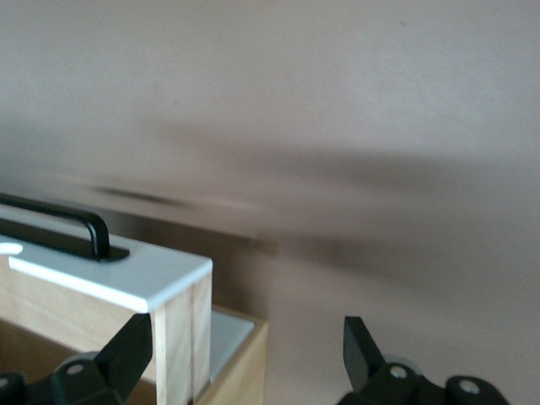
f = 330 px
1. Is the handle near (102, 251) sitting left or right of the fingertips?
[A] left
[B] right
[A] left
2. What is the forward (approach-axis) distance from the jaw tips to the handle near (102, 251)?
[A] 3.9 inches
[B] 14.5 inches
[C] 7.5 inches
[A] 3.9 inches
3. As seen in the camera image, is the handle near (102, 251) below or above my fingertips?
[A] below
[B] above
[B] above
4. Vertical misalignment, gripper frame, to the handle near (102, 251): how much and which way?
Up 0.4 inches.
